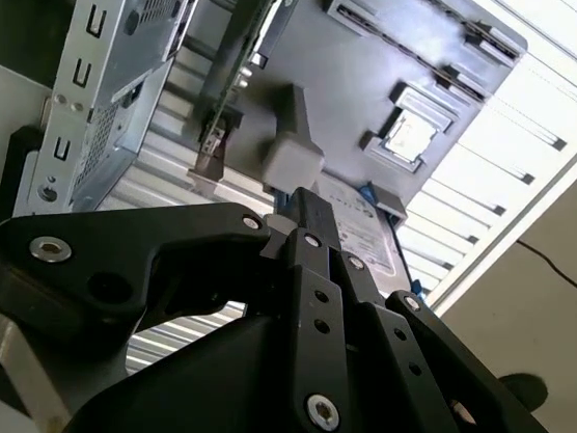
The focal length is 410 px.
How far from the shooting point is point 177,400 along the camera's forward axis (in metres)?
0.06

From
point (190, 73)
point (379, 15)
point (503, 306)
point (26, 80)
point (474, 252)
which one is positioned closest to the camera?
point (26, 80)

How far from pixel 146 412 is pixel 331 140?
0.32 m

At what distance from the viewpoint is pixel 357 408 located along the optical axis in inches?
2.99

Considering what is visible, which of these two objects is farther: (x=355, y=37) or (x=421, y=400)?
(x=355, y=37)

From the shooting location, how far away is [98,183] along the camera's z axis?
0.30m

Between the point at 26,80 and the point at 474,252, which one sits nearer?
the point at 26,80

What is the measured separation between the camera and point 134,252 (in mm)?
79

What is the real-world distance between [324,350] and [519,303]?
5.713ft

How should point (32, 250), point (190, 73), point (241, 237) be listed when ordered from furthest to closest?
1. point (190, 73)
2. point (241, 237)
3. point (32, 250)

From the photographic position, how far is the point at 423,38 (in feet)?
1.04

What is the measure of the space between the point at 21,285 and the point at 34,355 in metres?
0.01

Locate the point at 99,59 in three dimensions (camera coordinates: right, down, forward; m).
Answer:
(-0.077, -0.063, 0.167)

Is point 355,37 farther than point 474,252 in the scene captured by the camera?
No

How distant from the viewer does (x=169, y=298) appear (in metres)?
0.09

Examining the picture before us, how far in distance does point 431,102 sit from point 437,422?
1.016 feet

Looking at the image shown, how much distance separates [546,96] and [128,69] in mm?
335

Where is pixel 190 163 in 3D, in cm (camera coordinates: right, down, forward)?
(-8.9, -4.8, 37.6)

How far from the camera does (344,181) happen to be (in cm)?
37.9

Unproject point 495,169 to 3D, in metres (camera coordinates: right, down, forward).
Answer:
(0.195, -0.044, 0.384)

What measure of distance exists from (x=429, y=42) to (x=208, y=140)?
18.8 cm

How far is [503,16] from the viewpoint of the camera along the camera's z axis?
315 mm

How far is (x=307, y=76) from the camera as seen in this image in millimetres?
331
